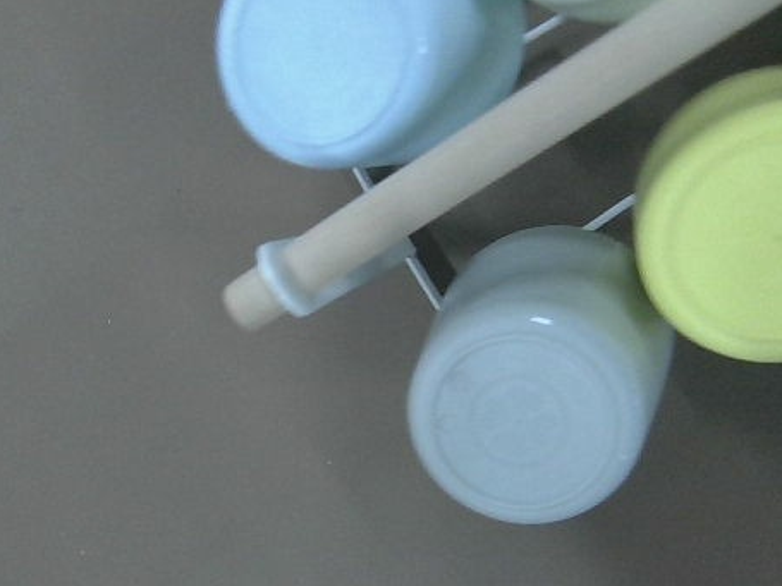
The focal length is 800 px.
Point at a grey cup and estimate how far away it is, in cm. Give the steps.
Location: (533, 384)
Opposite edges: (431, 331), (653, 417)
Apparent size = sqrt((653 - 431)**2 + (417 - 331)**2) = 238 px
Actual size ~ 6.2 cm
Distance = focal length * actual size / apparent size = 800 * 6.2 / 238 = 20.8 cm
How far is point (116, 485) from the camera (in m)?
0.421
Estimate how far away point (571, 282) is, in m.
0.211
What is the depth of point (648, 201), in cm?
19.8
